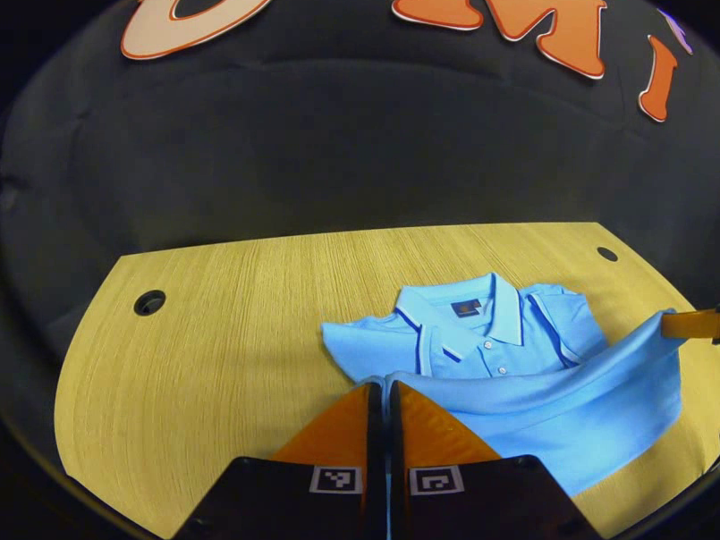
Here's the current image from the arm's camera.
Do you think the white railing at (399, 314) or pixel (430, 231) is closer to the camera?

not in view

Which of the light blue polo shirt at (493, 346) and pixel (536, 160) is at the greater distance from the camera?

pixel (536, 160)

